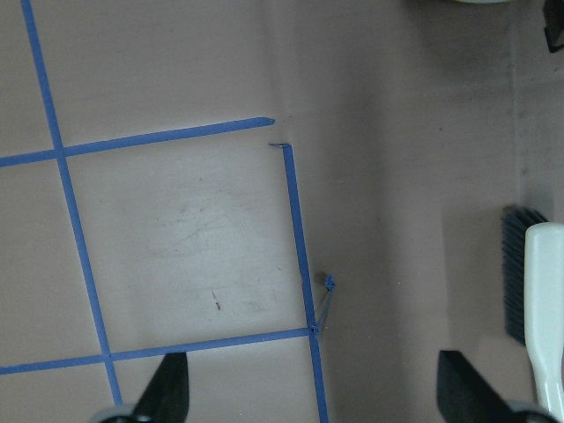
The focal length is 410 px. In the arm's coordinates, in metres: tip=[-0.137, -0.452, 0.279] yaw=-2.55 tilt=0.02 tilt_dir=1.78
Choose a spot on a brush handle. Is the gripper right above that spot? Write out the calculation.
Brush handle: at (543, 237)
Going straight down, the gripper lands at: (299, 231)
Gap right in the picture ~ 0.229 m
Gap up in the picture ~ 0.000 m
Picture right, in the arm's axes = (cos(yaw), sin(yaw)) = (cos(-2.55), sin(-2.55)) = (-0.830, -0.558)
Picture up, in the arm's axes = (-sin(yaw), cos(yaw)) = (0.558, -0.830)
Move = gap right * picture right + gap up * picture up = 0.229 * (-0.830, -0.558) + 0.000 * (0.558, -0.830) = (-0.190, -0.128) m
Goal = tip + move = (-0.137, -0.452) + (-0.190, -0.128) = (-0.327, -0.580) m
Length of the move = sqrt((-0.190)**2 + (-0.128)**2) = 0.229 m
Lined up (within 0.02 m)? 0.229 >= 0.02, so no
